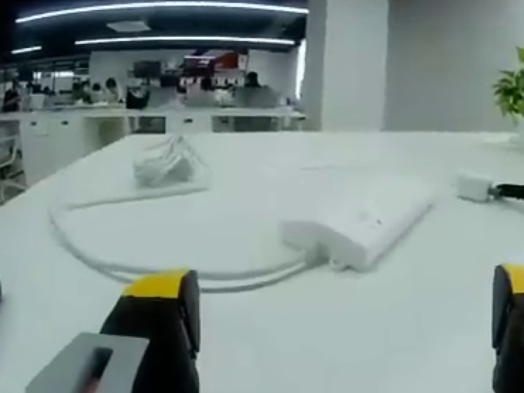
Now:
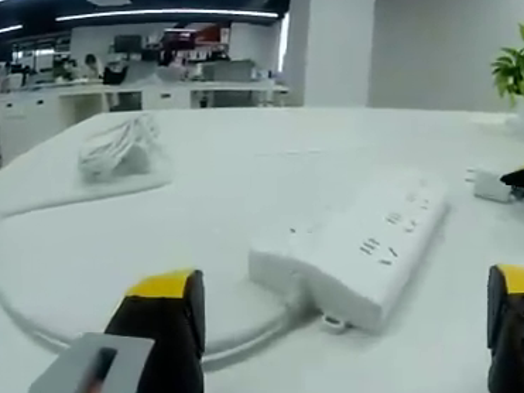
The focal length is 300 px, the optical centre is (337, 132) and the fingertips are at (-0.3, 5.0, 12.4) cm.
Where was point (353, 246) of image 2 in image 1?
[353, 216]
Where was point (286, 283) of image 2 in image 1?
[305, 240]
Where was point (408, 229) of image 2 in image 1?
[396, 214]
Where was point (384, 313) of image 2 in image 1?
[371, 256]
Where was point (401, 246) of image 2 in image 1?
[387, 219]
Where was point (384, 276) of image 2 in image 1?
[372, 232]
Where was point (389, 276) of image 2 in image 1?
[375, 233]
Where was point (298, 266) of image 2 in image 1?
[314, 227]
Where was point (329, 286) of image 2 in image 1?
[335, 239]
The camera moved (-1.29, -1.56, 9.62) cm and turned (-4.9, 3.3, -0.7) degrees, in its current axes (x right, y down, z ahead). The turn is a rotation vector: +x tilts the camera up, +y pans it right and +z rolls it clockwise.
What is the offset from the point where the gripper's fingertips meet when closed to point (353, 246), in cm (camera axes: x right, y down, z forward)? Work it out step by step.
Match in image 1: (353, 216)
Lens distortion: small
With the camera's turn undone = (353, 216) rotated by (4.9, -3.3, 0.7) degrees = (335, 189)
Disparity in y = 189 − 246 = -57 px
Pixels from centre = 189 − 132 = 57 px
Depth = (focal length × move down − pixels from centre × move ahead) / disparity = (300 × (-1.56) − 57 × 9.62) / (-57) = (-468 − 548.34) / (-57) = -1016.34 / (-57) = 17.8 cm
Right of the camera ≈ 1.0 cm
Down from the camera ≈ 7.2 cm
Offset = (right, down, depth) − fingertips = (1.0, 7.2, 17.8) − (-0.3, 5.0, 12.4) = (1.3, 2.2, 5.4) cm
Between the fingers? no
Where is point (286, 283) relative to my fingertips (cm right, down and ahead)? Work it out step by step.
Match in image 1: (305, 240)
Lens distortion: too large to triangulate
Depth ≈ 16.0 cm
Right of the camera ≈ -3.1 cm
Down from the camera ≈ 8.9 cm
Offset = (right, down, depth) − fingertips = (-3.1, 8.9, 16.0) − (-0.3, 5.0, 12.4) = (-2.8, 3.9, 3.6) cm
Between the fingers? no
